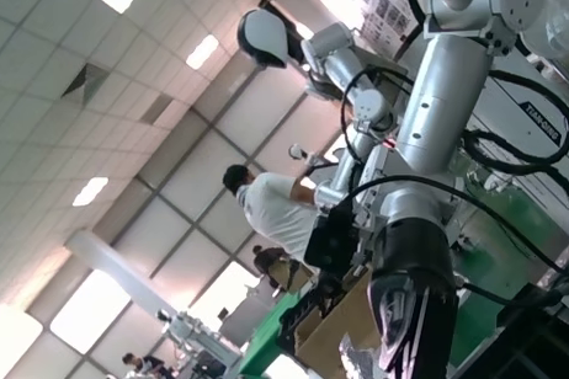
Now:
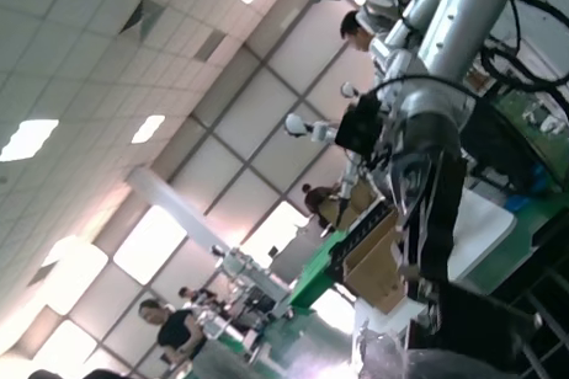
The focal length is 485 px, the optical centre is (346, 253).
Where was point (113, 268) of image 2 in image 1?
[49, 338]
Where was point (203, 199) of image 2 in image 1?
[149, 262]
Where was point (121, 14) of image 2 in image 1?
[63, 78]
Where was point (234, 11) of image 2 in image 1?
[181, 76]
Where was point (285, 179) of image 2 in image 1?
[234, 239]
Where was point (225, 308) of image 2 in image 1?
[173, 375]
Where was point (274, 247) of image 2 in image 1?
[224, 309]
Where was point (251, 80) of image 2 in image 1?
[199, 142]
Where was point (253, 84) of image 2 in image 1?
[200, 146]
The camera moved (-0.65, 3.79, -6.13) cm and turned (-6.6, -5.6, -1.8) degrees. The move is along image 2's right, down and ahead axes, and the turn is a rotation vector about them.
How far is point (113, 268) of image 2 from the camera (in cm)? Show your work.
Match in image 1: (49, 338)
Lens distortion: small
Corrected for the turn = (49, 338) rotated by (6.6, 5.6, 1.8) degrees = (112, 270)
Shift in y = 270 - 268 = 2 px, too small to triangulate
Depth ~ 729.6 cm
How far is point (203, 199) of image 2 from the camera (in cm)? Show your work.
Match in image 1: (149, 262)
Lens distortion: small
Corrected for the turn = (149, 262) rotated by (6.6, 5.6, 1.8) degrees = (202, 201)
Shift in y = 201 - 199 = 2 px, too small to triangulate
Depth ~ 739.5 cm
